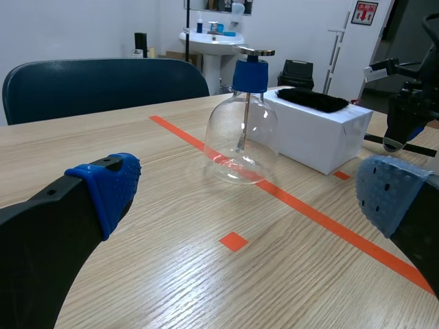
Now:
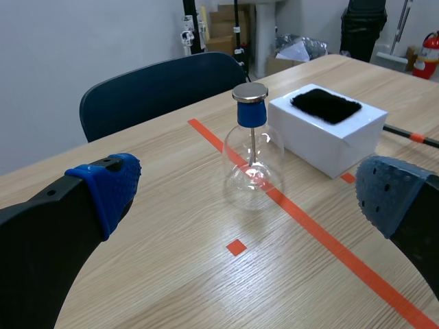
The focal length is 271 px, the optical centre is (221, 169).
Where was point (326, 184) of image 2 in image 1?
[320, 180]
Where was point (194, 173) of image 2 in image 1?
[162, 163]
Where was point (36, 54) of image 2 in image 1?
out of view
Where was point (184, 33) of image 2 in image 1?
hidden
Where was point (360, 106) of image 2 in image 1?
[347, 103]
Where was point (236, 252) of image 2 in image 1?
[235, 247]
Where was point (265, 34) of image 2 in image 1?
[211, 83]
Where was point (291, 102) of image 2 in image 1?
[277, 94]
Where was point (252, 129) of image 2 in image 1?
[251, 97]
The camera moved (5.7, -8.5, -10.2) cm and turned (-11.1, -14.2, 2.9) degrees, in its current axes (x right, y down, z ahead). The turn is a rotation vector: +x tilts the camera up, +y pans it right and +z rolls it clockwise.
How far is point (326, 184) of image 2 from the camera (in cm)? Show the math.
Match in image 1: (320, 180)
Lens distortion: small
Corrected for the turn = (320, 180) rotated by (11.1, 14.2, -2.9) degrees = (407, 117)
Shift in x = 407 - 326 = 81 px
Pixels from centre = 407 - 221 = 186 px
Depth = (focal length * move right - pixels from centre * move ahead) / shift = (271 * 5.7 - 186 * (-10.2)) / 81 = (1544.7 - (-1897.2)) / 81 = 3441.9 / 81 = 42.5 cm
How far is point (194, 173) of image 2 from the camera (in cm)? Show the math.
Match in image 1: (162, 163)
Lens distortion: small
Corrected for the turn = (162, 163) rotated by (11.1, 14.2, -2.9) degrees = (228, 111)
Shift in y = 111 - 173 = -62 px
Pixels from centre = 111 - 169 = -58 px
Depth = (focal length * move down - pixels from centre * move ahead) / shift = (271 * (-8.5) - (-58) * (-10.2)) / (-62) = (-2303.5 - 591.6) / (-62) = -2895.1 / (-62) = 46.7 cm
